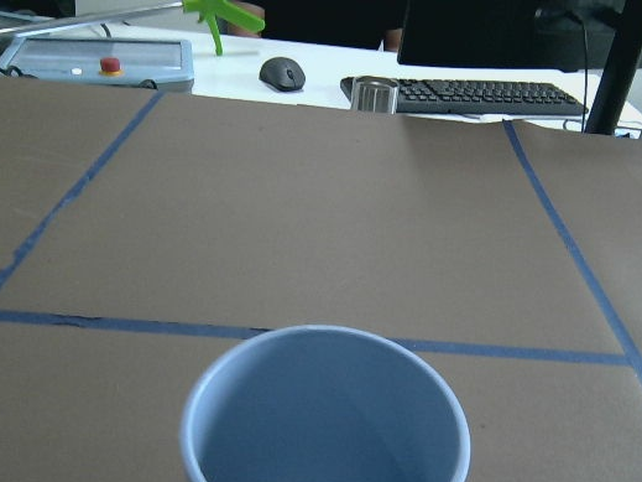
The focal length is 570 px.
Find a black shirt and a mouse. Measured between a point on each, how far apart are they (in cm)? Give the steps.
Black shirt: pixel (313, 21), depth ≈ 140.4 cm
Mouse: pixel (280, 73), depth ≈ 100.9 cm
Difference in the image plane ≈ 28.2 cm
Depth difference = 140.4 - 100.9 = 39.5 cm
Total distance = sqrt(difference in the image plane^2 + depth difference^2) = sqrt(28.2^2 + 39.5^2) = 48.5 cm
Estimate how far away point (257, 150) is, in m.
0.551
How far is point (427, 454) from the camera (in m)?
0.181
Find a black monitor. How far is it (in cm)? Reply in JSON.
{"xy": [492, 34], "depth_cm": 71.9}
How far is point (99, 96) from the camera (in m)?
0.624
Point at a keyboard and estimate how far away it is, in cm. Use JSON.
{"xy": [428, 96], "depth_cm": 100.6}
